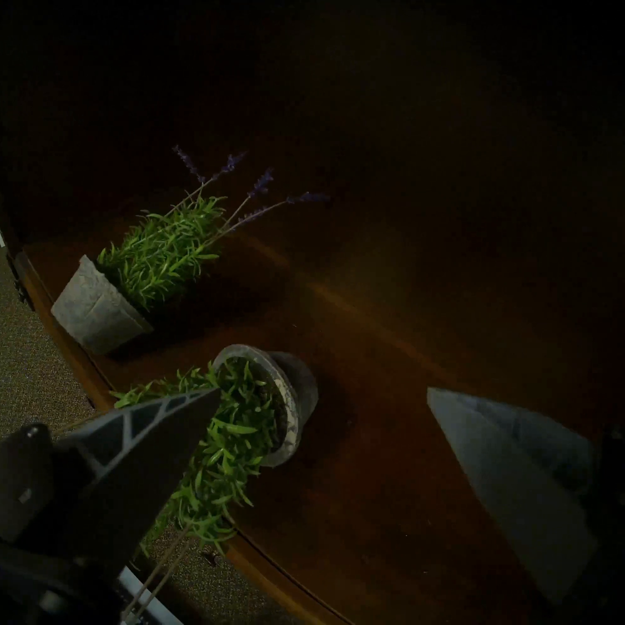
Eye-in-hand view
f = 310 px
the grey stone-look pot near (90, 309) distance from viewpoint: 24.6 cm
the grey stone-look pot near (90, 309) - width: 7.4 cm
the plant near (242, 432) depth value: 18.5 cm
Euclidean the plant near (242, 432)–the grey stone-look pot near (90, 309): 18.1 cm
